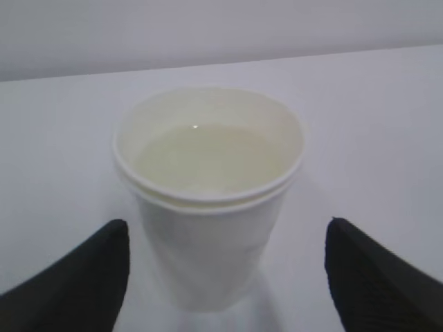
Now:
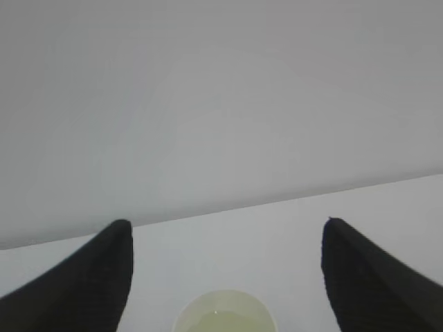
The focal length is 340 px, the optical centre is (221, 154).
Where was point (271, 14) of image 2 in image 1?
out of view
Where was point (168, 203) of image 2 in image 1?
[133, 52]
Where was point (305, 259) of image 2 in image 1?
[313, 112]
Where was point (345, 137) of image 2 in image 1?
out of view
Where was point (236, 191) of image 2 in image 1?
[223, 43]
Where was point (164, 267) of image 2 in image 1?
[126, 116]
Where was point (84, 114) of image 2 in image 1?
out of view
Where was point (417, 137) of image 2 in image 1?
out of view
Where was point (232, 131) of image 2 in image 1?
out of view
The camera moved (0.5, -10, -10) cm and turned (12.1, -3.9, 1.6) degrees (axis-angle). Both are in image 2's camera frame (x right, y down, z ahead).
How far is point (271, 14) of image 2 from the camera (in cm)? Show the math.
In image 1: out of view, so can't triangulate
Estimated depth ≈ 40.6 cm
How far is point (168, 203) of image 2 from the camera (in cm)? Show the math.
In image 1: (133, 52)
Lens distortion: small
With the camera's turn undone = (133, 52) rotated by (-12.1, 3.9, -1.6) degrees = (159, 130)
Shift in y = 130 - 203 = -73 px
Pixels from centre = 130 - 154 = -24 px
Depth = (focal length * move down - pixels from centre * move ahead) / shift = (340 * (-10) - (-24) * (-10)) / (-73) = (-3400 - 240) / (-73) = -3640 / (-73) = 49.9 cm
